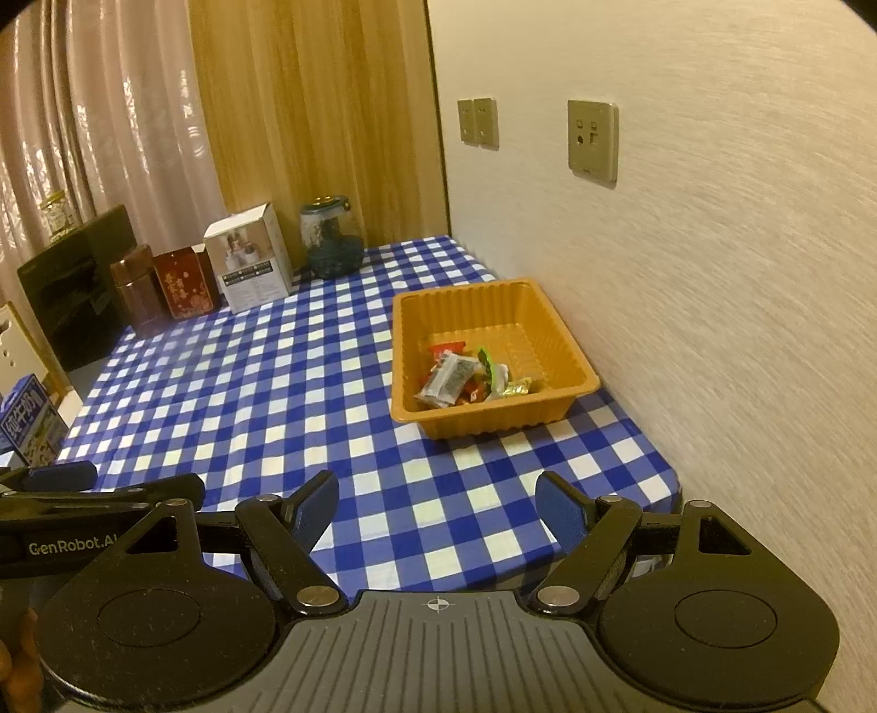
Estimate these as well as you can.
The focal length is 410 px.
From the image, the width of the orange plastic tray is estimated at 21.5 centimetres.
In this photo, of the white product box @ column 248, row 253 and the orange plastic tray, the more distant one is the white product box.
The distance from the orange plastic tray @ column 510, row 318 to the white product box @ column 248, row 253 is 52.1 centimetres.
